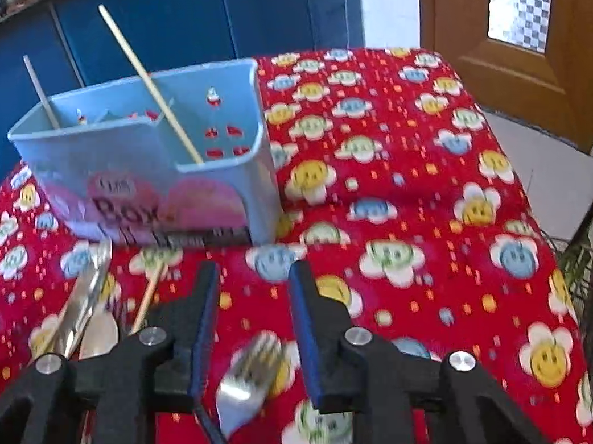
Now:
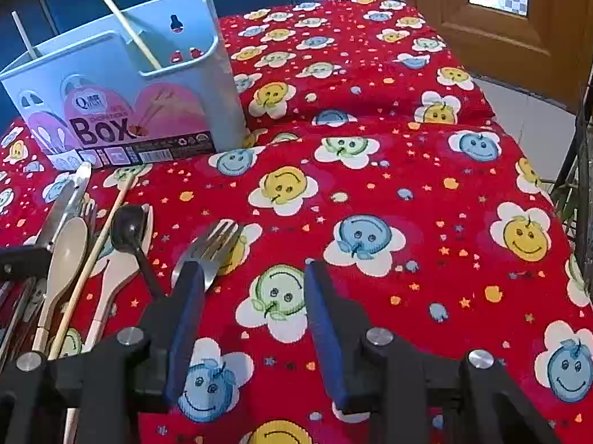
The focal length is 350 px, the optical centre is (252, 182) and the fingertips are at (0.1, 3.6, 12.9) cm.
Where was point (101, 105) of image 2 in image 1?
[128, 190]
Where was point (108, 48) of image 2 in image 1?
[141, 136]
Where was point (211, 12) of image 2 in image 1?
[255, 95]
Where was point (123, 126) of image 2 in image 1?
[153, 213]
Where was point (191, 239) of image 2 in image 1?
[232, 353]
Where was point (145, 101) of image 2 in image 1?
[179, 193]
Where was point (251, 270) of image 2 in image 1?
[296, 394]
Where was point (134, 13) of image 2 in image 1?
[165, 81]
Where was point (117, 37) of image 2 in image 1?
[151, 126]
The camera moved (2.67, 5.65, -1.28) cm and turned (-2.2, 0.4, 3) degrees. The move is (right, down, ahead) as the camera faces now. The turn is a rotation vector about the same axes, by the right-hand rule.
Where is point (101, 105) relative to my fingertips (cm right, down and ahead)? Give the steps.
Match in image 1: (128, 190)
Lens distortion: too large to triangulate
Depth by eye: about 22.9 cm
Right of the camera: about -10.8 cm
Down from the camera: about -5.5 cm
From the fingertips = (right, down, depth) - fingertips = (-10.8, -5.5, 22.9) - (0.1, 3.6, 12.9) = (-10.9, -9.1, 10.0) cm
Between the fingers? no
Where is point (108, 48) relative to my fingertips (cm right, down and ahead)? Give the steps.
Match in image 1: (141, 136)
Lens distortion: too large to triangulate
Depth by eye: about 19.7 cm
Right of the camera: about -9.1 cm
Down from the camera: about -8.6 cm
From the fingertips = (right, down, depth) - fingertips = (-9.1, -8.6, 19.7) - (0.1, 3.6, 12.9) = (-9.2, -12.2, 6.8) cm
Between the fingers? no
